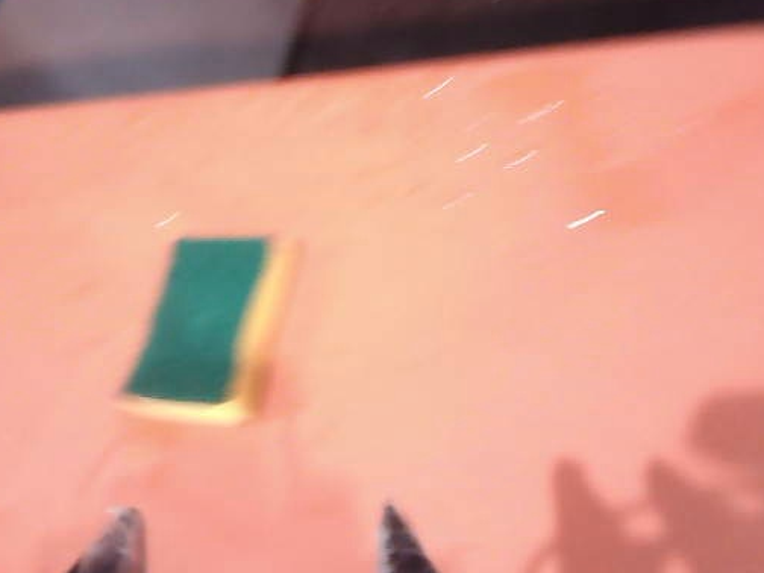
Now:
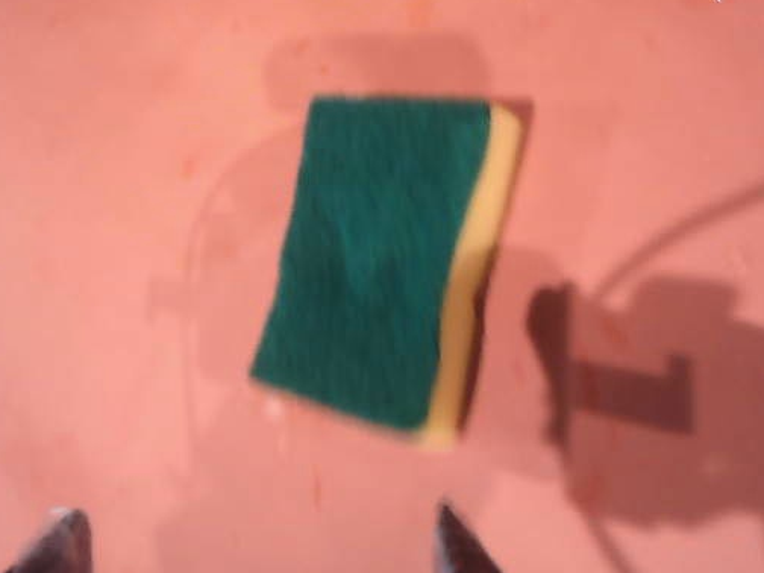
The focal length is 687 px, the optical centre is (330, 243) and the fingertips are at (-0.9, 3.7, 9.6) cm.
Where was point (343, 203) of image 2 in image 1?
[188, 295]
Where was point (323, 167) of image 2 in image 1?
[179, 276]
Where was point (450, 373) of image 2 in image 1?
[249, 380]
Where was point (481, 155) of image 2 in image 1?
[273, 265]
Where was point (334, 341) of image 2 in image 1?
[176, 368]
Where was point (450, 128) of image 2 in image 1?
[257, 253]
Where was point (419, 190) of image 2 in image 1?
[234, 285]
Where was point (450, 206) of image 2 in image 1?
[253, 293]
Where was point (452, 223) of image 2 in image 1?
[254, 300]
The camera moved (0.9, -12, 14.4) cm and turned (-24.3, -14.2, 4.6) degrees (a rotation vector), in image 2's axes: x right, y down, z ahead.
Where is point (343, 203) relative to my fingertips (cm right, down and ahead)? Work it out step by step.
Match in image 1: (188, 295)
Lens distortion: small
Without the rotation = (188, 295) rotated by (24.3, 14.2, -4.6) degrees = (352, -1)
Parallax in y = -1 - 203 = -204 px
Pixels from centre = -1 - 243 = -244 px
Depth = (focal length * move down - pixels from centre * move ahead) / parallax = (687 * (-12) - (-244) * 14.4) / (-204) = (-8244 - (-3513.6)) / (-204) = -4730.4 / (-204) = 23.2 cm
Right of the camera = (x - centre x) * depth / focal length = (343 - 330) * 23.2 / 687 = 0.4 cm
Down from the camera = (y - centre y) * depth / focal length = (203 - 243) * 23.2 / 687 = -1.4 cm
From the fingertips = (right, down, depth) - fingertips = (0.4, -1.4, 23.2) - (-0.9, 3.7, 9.6) = (1.3, -5.1, 13.6) cm
If I closed now, would that point be between the fingertips? no
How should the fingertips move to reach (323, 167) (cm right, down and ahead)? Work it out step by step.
Match in image 1: (179, 276)
Lens distortion: small
Without the rotation = (179, 276) rotated by (24.3, 14.2, -4.6) degrees = (341, -21)
Parallax in y = -21 - 167 = -188 px
Pixels from centre = -21 - 243 = -264 px
Depth = (focal length * move down - pixels from centre * move ahead) / parallax = (687 * (-12) - (-264) * 14.4) / (-188) = (-8244 - (-3801.6)) / (-188) = -4442.4 / (-188) = 23.6 cm
Right of the camera = (x - centre x) * depth / focal length = (323 - 330) * 23.6 / 687 = -0.2 cm
Down from the camera = (y - centre y) * depth / focal length = (167 - 243) * 23.6 / 687 = -2.6 cm
From the fingertips = (right, down, depth) - fingertips = (-0.2, -2.6, 23.6) - (-0.9, 3.7, 9.6) = (0.7, -6.3, 14.0) cm
If I closed now, would that point be between the fingertips? no
